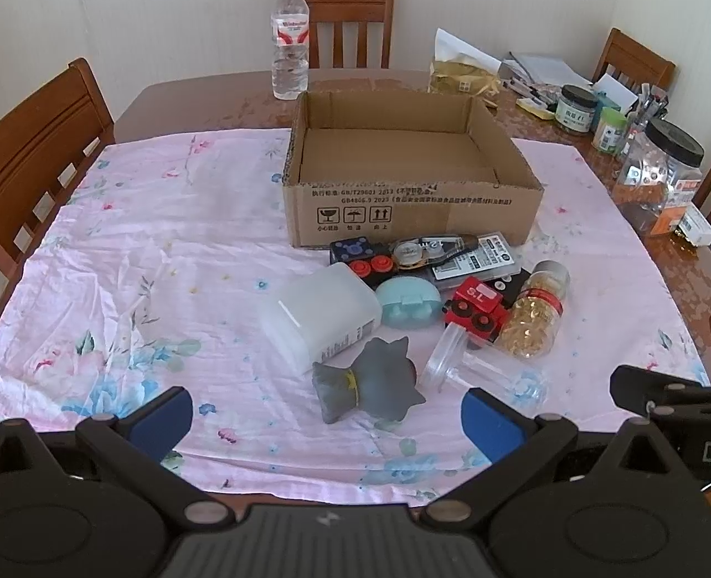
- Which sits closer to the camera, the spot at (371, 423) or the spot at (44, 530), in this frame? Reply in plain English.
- the spot at (44, 530)
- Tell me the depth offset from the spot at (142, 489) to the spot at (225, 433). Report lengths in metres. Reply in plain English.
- Depth difference is 0.217 meters.
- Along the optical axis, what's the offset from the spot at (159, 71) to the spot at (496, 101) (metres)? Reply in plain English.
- Depth difference is -0.587 meters.
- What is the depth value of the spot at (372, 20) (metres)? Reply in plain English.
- It's about 1.179 meters away.
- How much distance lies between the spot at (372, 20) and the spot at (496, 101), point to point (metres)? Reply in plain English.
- It's about 0.783 meters.
